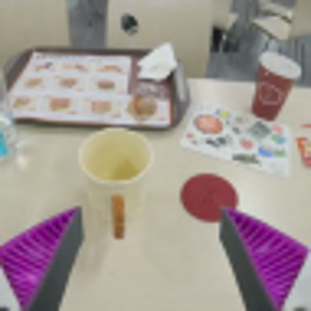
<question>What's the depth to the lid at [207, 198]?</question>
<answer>Roughly 43.8 centimetres from the viewpoint.</answer>
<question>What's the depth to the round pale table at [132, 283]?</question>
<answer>Roughly 33.7 centimetres from the viewpoint.</answer>
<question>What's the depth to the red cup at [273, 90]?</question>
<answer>Roughly 52.0 centimetres from the viewpoint.</answer>
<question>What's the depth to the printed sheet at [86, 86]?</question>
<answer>Roughly 59.8 centimetres from the viewpoint.</answer>
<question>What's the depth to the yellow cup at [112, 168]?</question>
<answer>Roughly 41.6 centimetres from the viewpoint.</answer>
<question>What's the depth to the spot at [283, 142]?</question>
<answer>Roughly 53.8 centimetres from the viewpoint.</answer>
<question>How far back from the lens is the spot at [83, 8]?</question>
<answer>The depth is 335.6 centimetres.</answer>
